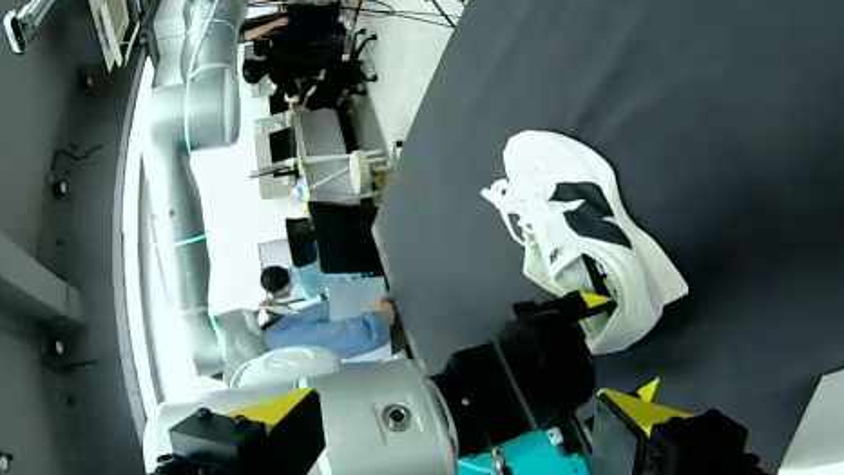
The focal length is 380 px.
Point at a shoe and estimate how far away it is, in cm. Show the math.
Pixel: (556, 198)
Edges: (524, 272), (621, 208)
Span in the image = √((621 - 524)² + (272 - 208)²) = 116 px
Real span ≈ 12.5 cm
Depth = focal length · real span / span in the image = 380 · 12.5 / 116 = 40.9 cm
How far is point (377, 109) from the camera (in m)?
3.273
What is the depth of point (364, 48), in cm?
328.6
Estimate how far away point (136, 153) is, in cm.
274.4
